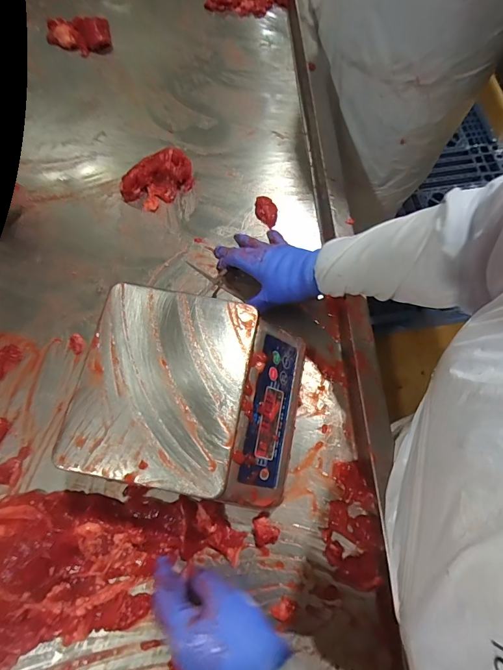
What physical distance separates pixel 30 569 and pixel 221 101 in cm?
83.0

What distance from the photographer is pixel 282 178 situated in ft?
2.22

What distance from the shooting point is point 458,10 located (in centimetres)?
56.6

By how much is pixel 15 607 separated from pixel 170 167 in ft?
2.16

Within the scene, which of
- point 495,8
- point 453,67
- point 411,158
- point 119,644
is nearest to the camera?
point 119,644

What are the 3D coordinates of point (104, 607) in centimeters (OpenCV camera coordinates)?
(-17.9, 33.1, 45.0)

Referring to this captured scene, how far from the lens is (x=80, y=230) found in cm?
64.3

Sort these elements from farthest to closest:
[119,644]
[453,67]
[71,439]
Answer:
[453,67] > [119,644] > [71,439]

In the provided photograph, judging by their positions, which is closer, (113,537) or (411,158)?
(113,537)

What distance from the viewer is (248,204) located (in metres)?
0.65

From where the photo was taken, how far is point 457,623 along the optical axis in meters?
0.19

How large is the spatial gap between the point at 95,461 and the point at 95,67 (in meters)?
0.85

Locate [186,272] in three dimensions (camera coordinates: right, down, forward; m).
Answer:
(-0.107, -0.102, 0.605)

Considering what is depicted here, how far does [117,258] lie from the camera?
0.62 m

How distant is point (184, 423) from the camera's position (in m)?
0.41

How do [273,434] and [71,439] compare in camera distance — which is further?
[273,434]

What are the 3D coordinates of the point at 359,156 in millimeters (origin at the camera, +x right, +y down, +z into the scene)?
(242, -401, 833)

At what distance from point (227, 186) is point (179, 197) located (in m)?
0.09

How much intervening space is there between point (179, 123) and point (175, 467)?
2.145 feet

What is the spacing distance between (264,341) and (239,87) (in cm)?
59.5

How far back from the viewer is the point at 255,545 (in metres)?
0.47

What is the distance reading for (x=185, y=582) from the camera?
44.2 cm

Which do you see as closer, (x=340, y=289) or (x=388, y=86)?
(x=340, y=289)
